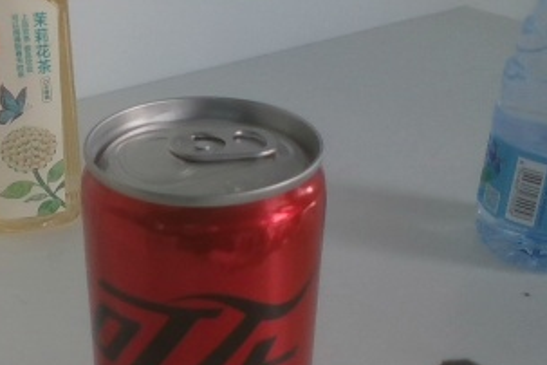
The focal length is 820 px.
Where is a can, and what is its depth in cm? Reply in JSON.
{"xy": [204, 322], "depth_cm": 17.4}
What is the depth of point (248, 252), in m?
0.17
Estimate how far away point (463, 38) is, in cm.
73.5
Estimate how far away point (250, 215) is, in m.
0.17
